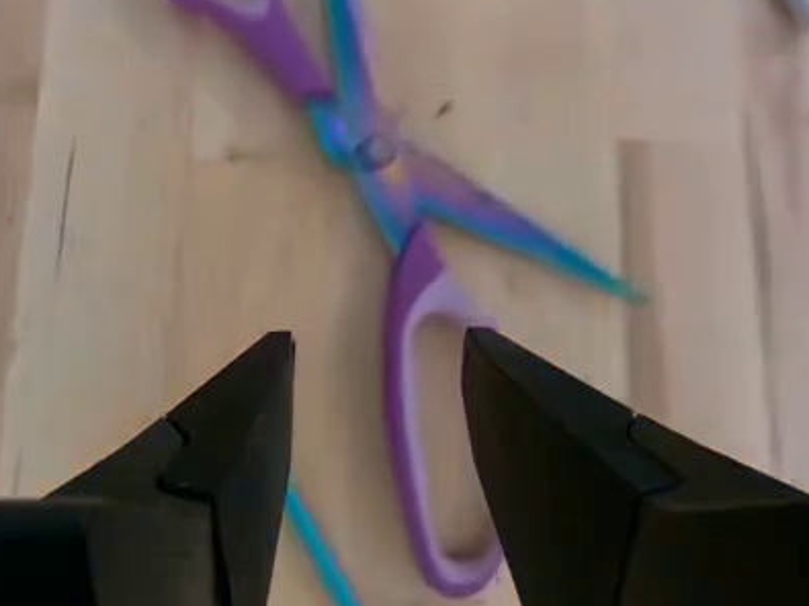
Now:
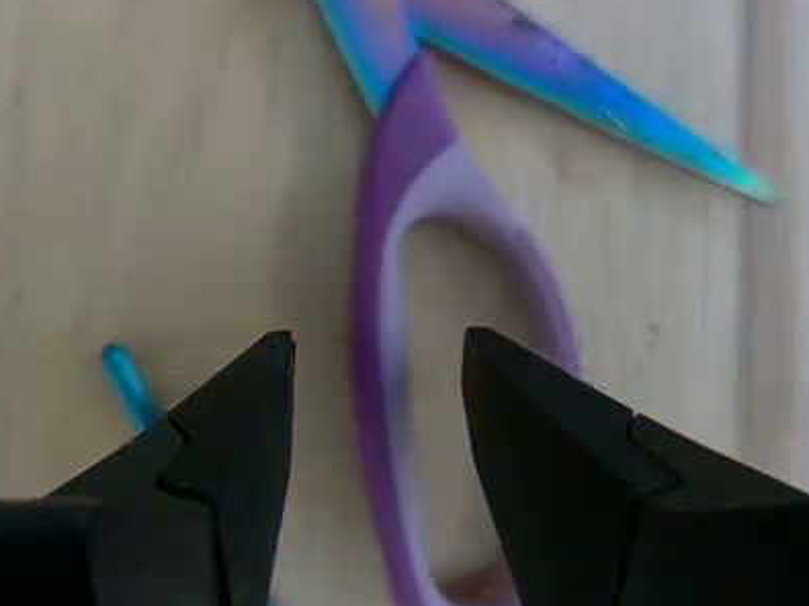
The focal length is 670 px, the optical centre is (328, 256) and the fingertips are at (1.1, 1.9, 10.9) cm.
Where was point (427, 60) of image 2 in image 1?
[427, 221]
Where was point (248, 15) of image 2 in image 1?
[317, 199]
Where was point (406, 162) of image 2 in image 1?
[415, 282]
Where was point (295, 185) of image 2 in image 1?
[347, 301]
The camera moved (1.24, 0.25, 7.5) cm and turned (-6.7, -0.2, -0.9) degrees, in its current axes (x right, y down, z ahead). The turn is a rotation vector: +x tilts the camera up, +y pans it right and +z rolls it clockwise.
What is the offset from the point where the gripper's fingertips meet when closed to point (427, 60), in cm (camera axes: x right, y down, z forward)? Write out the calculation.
Match in image 1: (427, 221)
Lens distortion: small
Without the rotation = (427, 221) rotated by (6.7, 0.2, 0.9) degrees = (432, 143)
Parallax in y = 143 − 60 = 83 px
Pixels from centre = 143 − 256 = -113 px
Depth = (focal length × move down − pixels from centre × move ahead) / parallax = (670 × 0.25 − (-113) × 7.5) / 83 = (167.5 − (-847.5)) / 83 = 1015 / 83 = 12.2 cm
Right of the camera = (x − centre x) × depth / focal length = (427 − 328) × 12.2 / 670 = 1.8 cm
Down from the camera = (y − centre y) × depth / focal length = (60 − 256) × 12.2 / 670 = -3.6 cm
Offset = (right, down, depth) − fingertips = (1.8, -3.6, 12.2) − (1.1, 1.9, 10.9) = (0.7, -5.5, 1.3) cm
If I closed now, would that point be between the fingertips? no
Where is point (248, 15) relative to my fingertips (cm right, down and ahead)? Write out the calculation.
Match in image 1: (317, 199)
Lens distortion: small
Without the rotation = (317, 199) rotated by (6.7, 0.2, 0.9) degrees = (321, 119)
Parallax in y = 119 − 15 = 104 px
Pixels from centre = 119 − 256 = -137 px
Depth = (focal length × move down − pixels from centre × move ahead) / parallax = (670 × 0.25 − (-137) × 7.5) / 104 = (167.5 − (-1027.5)) / 104 = 1195 / 104 = 11.5 cm
Right of the camera = (x − centre x) × depth / focal length = (248 − 328) × 11.5 / 670 = -1.4 cm
Down from the camera = (y − centre y) × depth / focal length = (15 − 256) × 11.5 / 670 = -4.1 cm
Offset = (right, down, depth) − fingertips = (-1.4, -4.1, 11.5) − (1.1, 1.9, 10.9) = (-2.5, -6.0, 0.6) cm
If I closed now, would that point be between the fingertips? no
